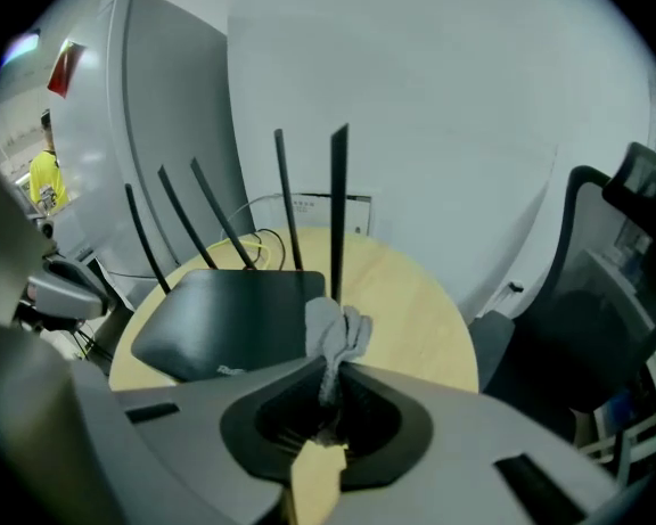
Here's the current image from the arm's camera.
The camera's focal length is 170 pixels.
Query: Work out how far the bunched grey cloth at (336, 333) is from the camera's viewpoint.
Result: 11.8 centimeters.
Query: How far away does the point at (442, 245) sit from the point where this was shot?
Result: Roughly 45.7 centimeters from the viewpoint.
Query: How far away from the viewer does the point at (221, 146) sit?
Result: It's roughly 53.7 centimeters from the lens.
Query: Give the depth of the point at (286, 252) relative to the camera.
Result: Maybe 37.8 centimeters.
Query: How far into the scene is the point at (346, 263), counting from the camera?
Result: The depth is 34.0 centimeters.
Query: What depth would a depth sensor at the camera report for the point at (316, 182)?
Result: The point at (316, 182) sits about 45.6 centimeters away.
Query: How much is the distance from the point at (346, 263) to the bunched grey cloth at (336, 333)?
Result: I'd say 23.0 centimeters.
